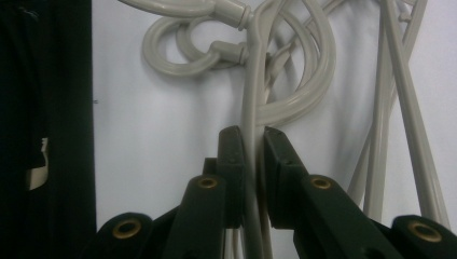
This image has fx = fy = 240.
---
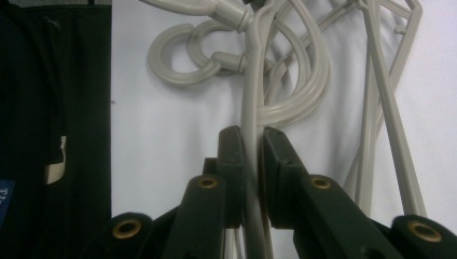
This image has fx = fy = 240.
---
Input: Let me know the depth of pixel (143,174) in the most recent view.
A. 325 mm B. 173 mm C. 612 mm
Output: B
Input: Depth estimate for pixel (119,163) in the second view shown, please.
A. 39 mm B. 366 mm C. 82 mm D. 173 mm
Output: D
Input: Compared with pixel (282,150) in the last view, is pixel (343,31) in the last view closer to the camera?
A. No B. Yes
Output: A
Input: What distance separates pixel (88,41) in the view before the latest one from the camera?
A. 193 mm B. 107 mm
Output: A
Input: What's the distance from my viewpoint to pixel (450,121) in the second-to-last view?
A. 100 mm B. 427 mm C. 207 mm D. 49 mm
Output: C
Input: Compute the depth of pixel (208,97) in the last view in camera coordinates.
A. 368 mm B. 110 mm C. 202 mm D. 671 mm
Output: C
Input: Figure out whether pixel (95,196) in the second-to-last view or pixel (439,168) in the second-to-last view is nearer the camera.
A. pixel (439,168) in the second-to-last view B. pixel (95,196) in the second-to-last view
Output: B
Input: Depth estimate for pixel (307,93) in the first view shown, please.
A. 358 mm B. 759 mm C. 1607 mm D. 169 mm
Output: D
